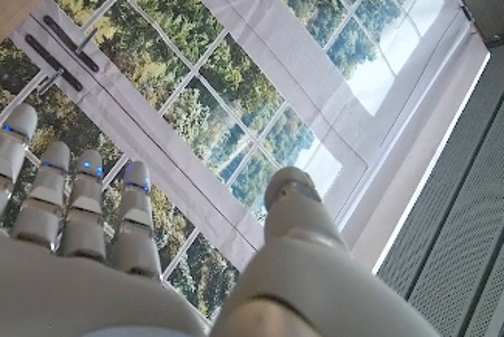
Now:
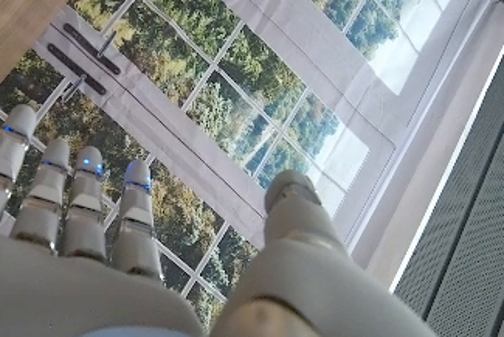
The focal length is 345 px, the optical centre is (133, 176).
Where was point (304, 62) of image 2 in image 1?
[284, 76]
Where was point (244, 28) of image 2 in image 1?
[226, 37]
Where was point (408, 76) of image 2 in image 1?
[384, 98]
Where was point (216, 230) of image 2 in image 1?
[186, 236]
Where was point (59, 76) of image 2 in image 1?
[35, 69]
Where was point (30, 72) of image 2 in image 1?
[5, 61]
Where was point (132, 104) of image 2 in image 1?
[109, 103]
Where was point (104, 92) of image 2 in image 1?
[81, 88]
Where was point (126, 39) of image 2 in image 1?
[107, 37]
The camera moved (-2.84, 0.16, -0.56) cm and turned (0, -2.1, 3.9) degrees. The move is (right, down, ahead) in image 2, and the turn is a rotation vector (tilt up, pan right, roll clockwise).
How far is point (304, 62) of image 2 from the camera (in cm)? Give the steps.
Same point in image 1: (284, 76)
Lens distortion: small, but non-square pixels can throw off triangulation
Depth by eye ≈ 75.7 cm
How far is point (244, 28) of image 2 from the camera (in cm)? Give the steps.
Same point in image 1: (226, 37)
Lens distortion: small, but non-square pixels can throw off triangulation
Depth by eye ≈ 72.5 cm
